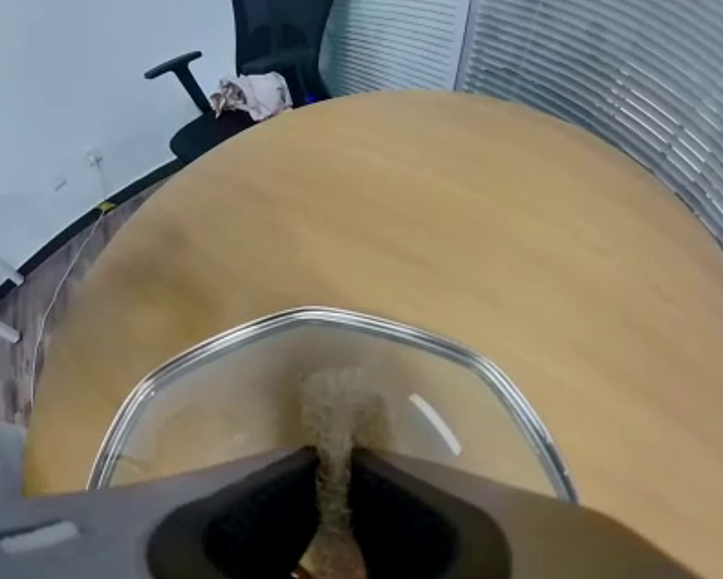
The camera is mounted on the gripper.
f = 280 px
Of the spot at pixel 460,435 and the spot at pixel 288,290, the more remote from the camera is the spot at pixel 288,290.
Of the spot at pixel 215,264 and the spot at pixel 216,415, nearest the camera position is the spot at pixel 216,415.
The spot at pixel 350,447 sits 95 mm from the camera.
